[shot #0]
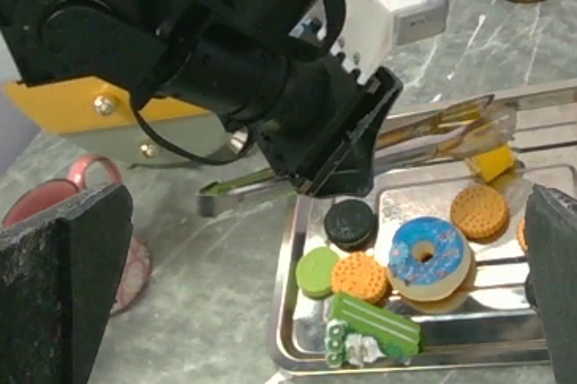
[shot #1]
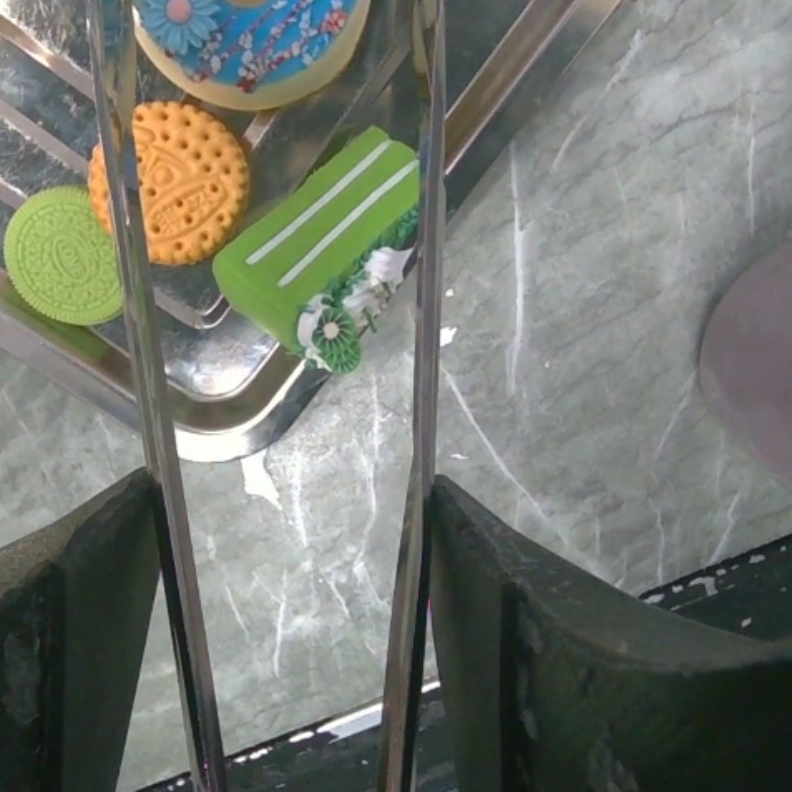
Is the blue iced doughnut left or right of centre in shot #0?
right
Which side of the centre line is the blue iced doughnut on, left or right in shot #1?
left
